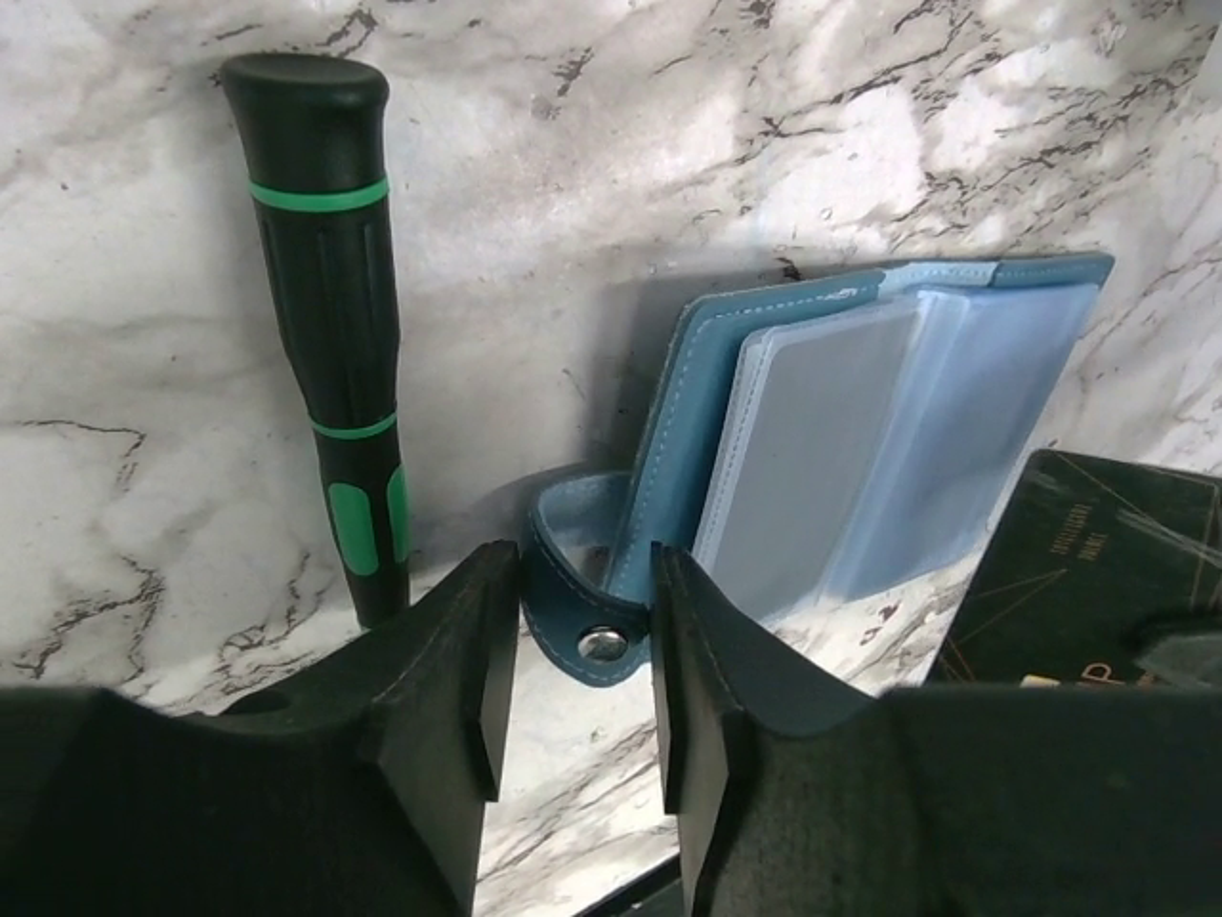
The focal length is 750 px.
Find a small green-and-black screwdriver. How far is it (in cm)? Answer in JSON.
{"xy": [308, 109], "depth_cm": 8.3}
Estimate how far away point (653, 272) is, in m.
0.139
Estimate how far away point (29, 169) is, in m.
0.087
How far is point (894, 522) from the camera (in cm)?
21.0
